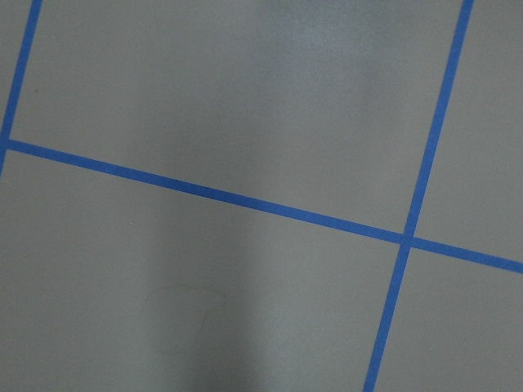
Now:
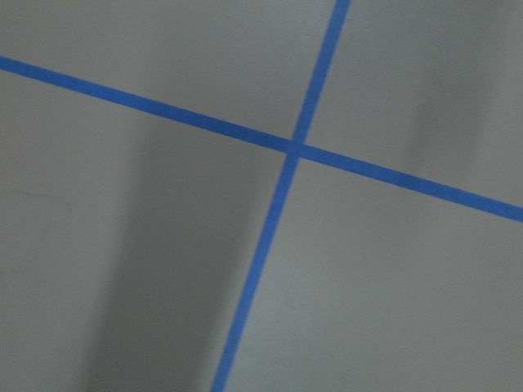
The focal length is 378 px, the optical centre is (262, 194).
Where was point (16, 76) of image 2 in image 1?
[176, 192]
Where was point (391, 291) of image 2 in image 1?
[486, 346]
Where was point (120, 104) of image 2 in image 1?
[263, 211]
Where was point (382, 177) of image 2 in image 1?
[472, 258]
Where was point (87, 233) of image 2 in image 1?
[238, 315]
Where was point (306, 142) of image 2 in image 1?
[415, 235]
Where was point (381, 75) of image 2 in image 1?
[467, 182]
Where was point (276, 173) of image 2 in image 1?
[391, 259]
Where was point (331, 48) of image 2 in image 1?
[428, 163]
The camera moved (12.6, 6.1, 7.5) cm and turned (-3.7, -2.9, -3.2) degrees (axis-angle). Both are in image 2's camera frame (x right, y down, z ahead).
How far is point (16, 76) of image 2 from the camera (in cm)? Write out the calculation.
In image 1: (176, 192)
Lens distortion: small
Without the rotation = (176, 192) rotated by (3.7, 2.9, 3.2) degrees = (197, 163)
Parallax in x = 197 - 16 = 181 px
Pixels from centre = 197 - 262 = -65 px
Depth = (focal length × move right - pixels from centre × move ahead) / parallax = (378 × 12.6 - (-65) × 7.5) / 181 = (4762.8 - (-487.5)) / 181 = 5250.3 / 181 = 29.0 cm
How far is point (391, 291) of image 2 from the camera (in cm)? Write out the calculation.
In image 1: (486, 346)
Lens distortion: small
Without the rotation = (486, 346) rotated by (3.7, 2.9, 3.2) degrees = (498, 335)
Parallax in x = 498 - 391 = 107 px
Pixels from centre = 498 - 262 = 236 px
Depth = (focal length × move right - pixels from centre × move ahead) / parallax = (378 × 12.6 - 236 × 7.5) / 107 = (4762.8 - 1770) / 107 = 2992.8 / 107 = 28.0 cm
